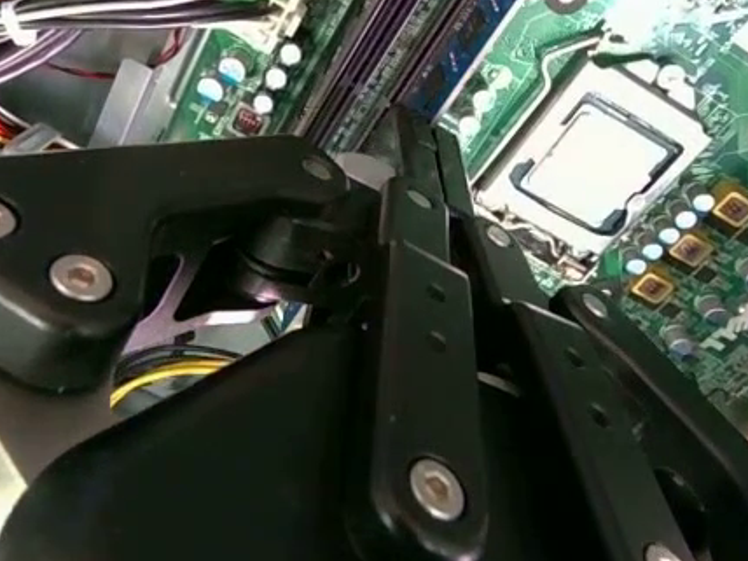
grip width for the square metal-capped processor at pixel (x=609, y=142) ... 5 cm
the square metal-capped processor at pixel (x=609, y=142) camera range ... 20 cm
